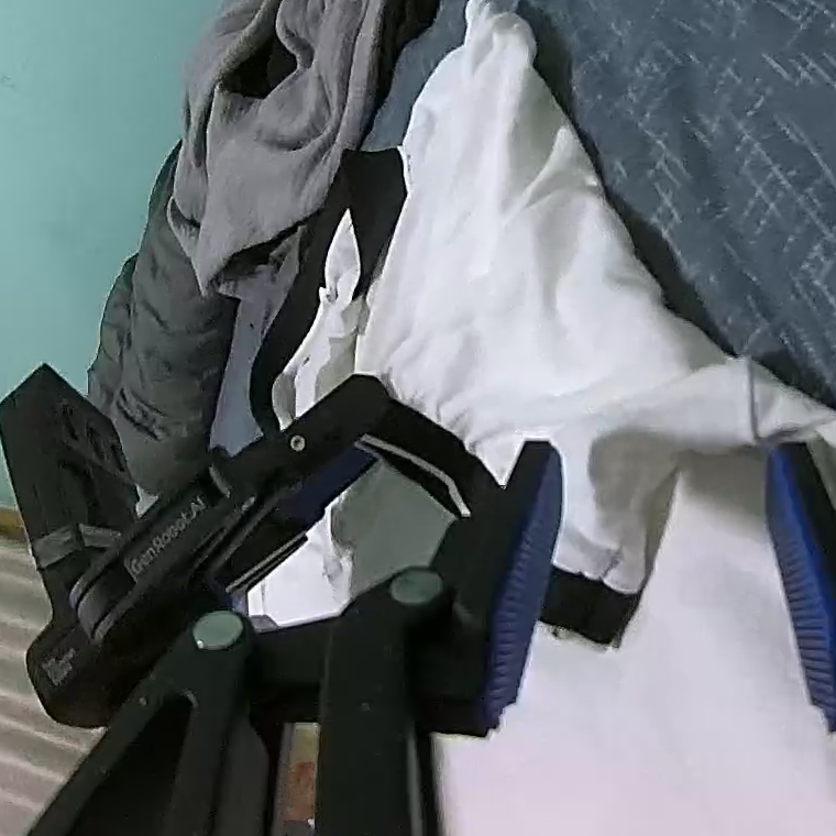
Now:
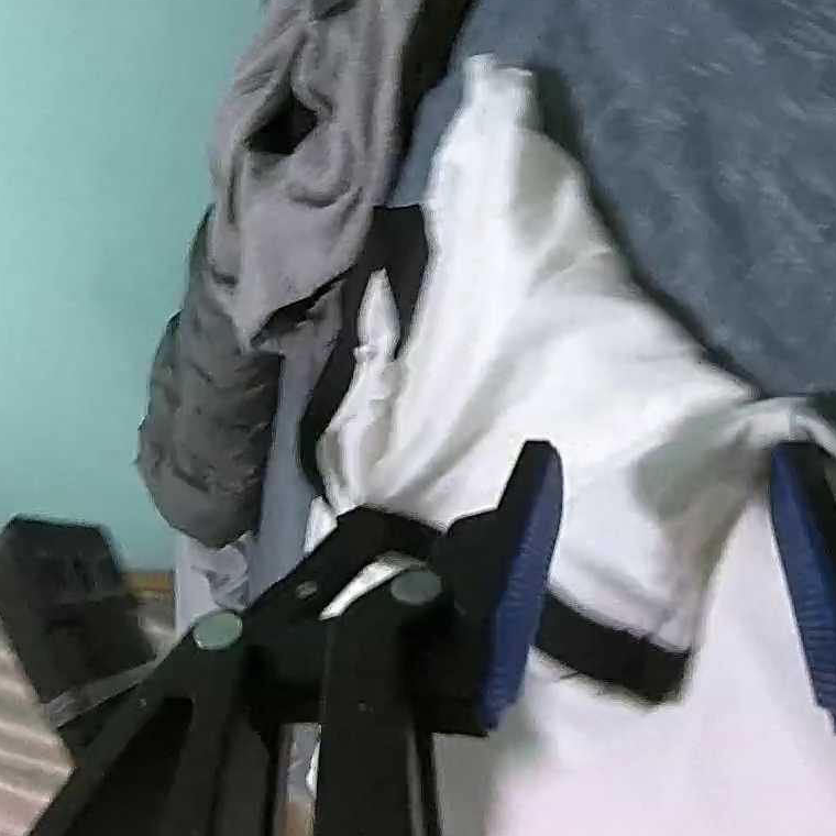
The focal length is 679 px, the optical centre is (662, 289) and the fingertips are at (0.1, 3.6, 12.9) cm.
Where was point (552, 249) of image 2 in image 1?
[531, 185]
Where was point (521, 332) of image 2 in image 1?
[495, 265]
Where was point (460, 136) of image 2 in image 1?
[439, 84]
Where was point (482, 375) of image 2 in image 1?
[449, 317]
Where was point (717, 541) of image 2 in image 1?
[674, 483]
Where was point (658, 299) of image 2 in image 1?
[631, 243]
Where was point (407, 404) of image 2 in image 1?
[368, 344]
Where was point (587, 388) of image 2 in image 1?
[560, 333]
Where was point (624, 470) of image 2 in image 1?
[592, 417]
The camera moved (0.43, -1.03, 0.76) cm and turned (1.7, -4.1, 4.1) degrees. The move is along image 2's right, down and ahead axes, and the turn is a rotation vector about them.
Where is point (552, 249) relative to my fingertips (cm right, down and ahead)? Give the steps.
Same point in image 1: (531, 185)
Lens distortion: small
With the camera's turn undone = (531, 185) rotated by (-1.7, 4.1, -4.1) degrees = (575, 214)
Shift in y = 214 - 249 = -35 px
Pixels from centre = 214 - 289 = -75 px
Depth = (focal length * move down - pixels from centre * move ahead) / shift = (679 * (-1.03) - (-75) * 0.76) / (-35) = (-699.37 - (-57)) / (-35) = -642.37 / (-35) = 18.4 cm
Right of the camera = (x - centre x) * depth / focal length = (552 - 662) * 18.4 / 679 = -3.0 cm
Down from the camera = (y - centre y) * depth / focal length = (249 - 289) * 18.4 / 679 = -1.1 cm
From the fingertips = (right, down, depth) - fingertips = (-3.0, -1.1, 18.4) - (0.1, 3.6, 12.9) = (-3.1, -4.7, 5.5) cm
Between the fingers? no
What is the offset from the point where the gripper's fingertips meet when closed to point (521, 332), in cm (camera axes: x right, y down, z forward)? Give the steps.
Same point in image 1: (495, 265)
Lens distortion: small
With the camera's turn undone = (495, 265) rotated by (-1.7, 4.1, -4.1) degrees = (545, 295)
Shift in y = 295 - 332 = -37 px
Pixels from centre = 295 - 289 = 6 px
Depth = (focal length * move down - pixels from centre * move ahead) / shift = (679 * (-1.03) - 6 * 0.76) / (-37) = (-699.37 - 4.56) / (-37) = -703.93 / (-37) = 19.0 cm
Right of the camera = (x - centre x) * depth / focal length = (521 - 662) * 19.0 / 679 = -3.9 cm
Down from the camera = (y - centre y) * depth / focal length = (332 - 289) * 19.0 / 679 = 1.2 cm
From the fingertips = (right, down, depth) - fingertips = (-3.9, 1.2, 19.0) - (0.1, 3.6, 12.9) = (-4.0, -2.4, 6.1) cm
Between the fingers? no
